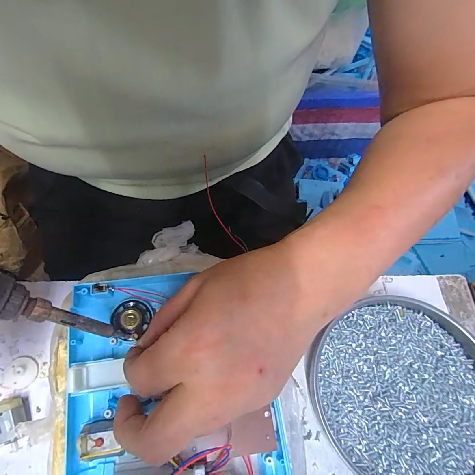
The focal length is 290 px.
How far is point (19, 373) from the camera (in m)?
0.221
